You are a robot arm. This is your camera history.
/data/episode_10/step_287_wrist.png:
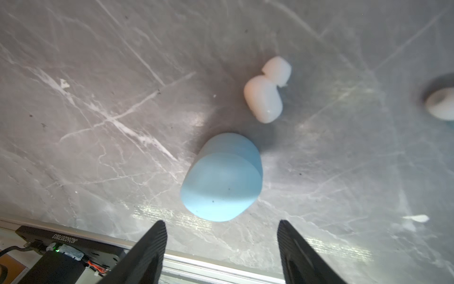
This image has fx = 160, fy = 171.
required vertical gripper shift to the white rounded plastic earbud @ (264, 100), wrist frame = up 6.9 cm
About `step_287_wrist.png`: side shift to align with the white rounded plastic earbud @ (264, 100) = right 2.0 cm
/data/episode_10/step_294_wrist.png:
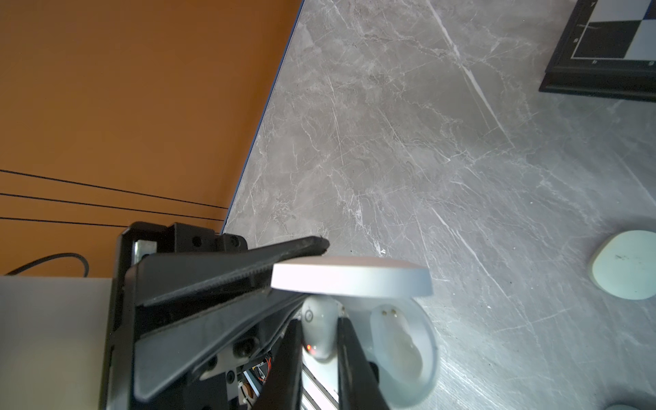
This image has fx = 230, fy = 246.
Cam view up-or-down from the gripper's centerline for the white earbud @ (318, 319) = up
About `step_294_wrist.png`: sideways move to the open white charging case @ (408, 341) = right 3.7 cm
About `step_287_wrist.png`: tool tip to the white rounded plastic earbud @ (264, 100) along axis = 0.9 cm
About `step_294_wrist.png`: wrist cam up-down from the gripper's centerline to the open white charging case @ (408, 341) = down 0.4 cm
